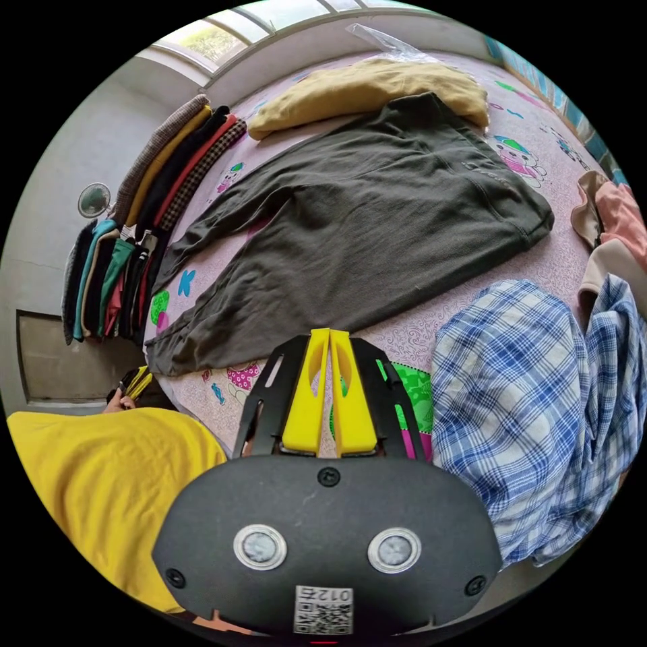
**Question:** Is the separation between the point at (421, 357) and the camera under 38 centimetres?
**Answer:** Yes

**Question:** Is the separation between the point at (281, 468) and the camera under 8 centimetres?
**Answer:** Yes

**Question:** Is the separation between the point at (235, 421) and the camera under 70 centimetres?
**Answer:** Yes

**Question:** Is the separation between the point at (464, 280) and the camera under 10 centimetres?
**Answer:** No

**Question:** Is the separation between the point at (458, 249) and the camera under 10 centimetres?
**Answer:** No

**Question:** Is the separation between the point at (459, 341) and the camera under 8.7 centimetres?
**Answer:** No

